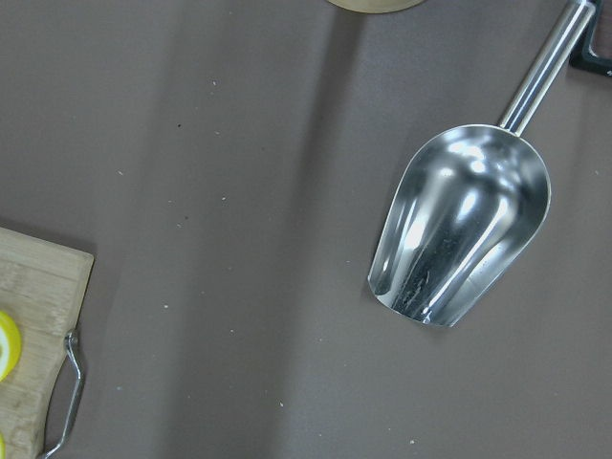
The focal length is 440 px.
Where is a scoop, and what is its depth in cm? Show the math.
Pixel: (470, 205)
Endpoints: (456, 127), (548, 206)
Apparent size = sqrt((548 - 456)**2 + (206 - 127)**2) = 121 px
True size ~ 8.3 cm
Distance from the camera = focal length * true size / apparent size = 440 * 8.3 / 121 = 30.2 cm
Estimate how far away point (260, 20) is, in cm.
35.1
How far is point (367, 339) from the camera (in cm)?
34.0
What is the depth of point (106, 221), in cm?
35.2
